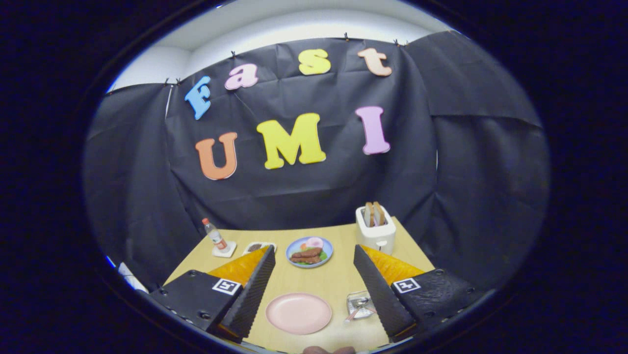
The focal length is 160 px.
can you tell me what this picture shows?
it's a fisheye view of a gripper reaching over a table set with food and a few kitchen items, in front of a dark backdrop.
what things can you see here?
there's a toaster with bread, a bottle, a plate of food, an empty pink plate, a table, gripper jaws and colorful letters on a dark curtain.
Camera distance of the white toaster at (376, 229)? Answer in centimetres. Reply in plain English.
Along the camera's viewing axis, the white toaster at (376, 229) is 44.9 centimetres out.
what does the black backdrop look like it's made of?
some kind of fabric
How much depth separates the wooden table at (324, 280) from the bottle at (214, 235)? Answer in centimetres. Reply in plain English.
The bottle at (214, 235) sits deeper in the scene than the wooden table at (324, 280), by 11.5 centimetres.
